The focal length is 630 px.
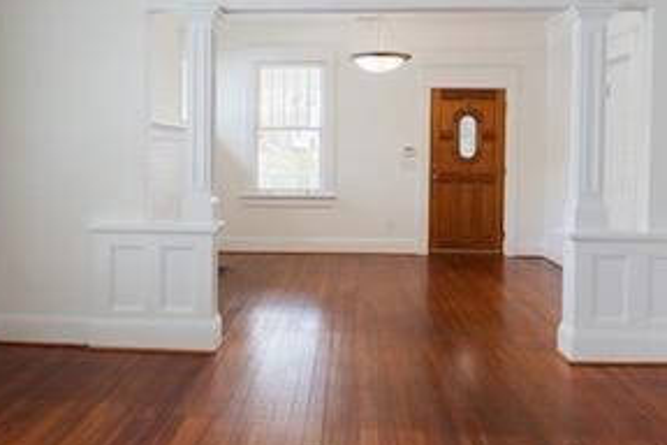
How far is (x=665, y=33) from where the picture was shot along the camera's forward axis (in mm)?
3872

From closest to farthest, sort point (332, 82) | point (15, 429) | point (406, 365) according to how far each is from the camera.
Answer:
point (15, 429) → point (406, 365) → point (332, 82)

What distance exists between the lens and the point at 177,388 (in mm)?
3439

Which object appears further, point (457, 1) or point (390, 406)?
point (457, 1)

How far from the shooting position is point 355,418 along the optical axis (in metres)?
3.09

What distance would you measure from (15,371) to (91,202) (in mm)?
1106

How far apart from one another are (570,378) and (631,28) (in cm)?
318

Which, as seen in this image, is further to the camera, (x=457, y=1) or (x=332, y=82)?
(x=332, y=82)

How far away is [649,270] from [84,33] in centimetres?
385

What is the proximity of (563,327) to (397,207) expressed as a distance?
156 inches

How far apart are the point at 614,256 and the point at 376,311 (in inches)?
73.6

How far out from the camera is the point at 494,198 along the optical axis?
8052mm

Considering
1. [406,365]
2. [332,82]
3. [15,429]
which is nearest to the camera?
[15,429]

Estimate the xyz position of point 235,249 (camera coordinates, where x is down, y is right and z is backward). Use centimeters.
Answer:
(31, -127, -797)

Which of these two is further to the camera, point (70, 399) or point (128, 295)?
point (128, 295)

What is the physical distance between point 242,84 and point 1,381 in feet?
16.6

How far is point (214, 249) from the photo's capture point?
4.07 meters

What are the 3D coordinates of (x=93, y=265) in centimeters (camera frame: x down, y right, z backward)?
(27, -157, -407)

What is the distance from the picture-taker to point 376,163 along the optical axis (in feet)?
25.9

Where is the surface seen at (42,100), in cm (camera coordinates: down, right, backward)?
(-80, -191, -399)

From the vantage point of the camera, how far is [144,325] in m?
4.06

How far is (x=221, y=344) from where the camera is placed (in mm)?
4184

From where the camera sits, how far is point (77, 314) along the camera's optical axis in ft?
13.5
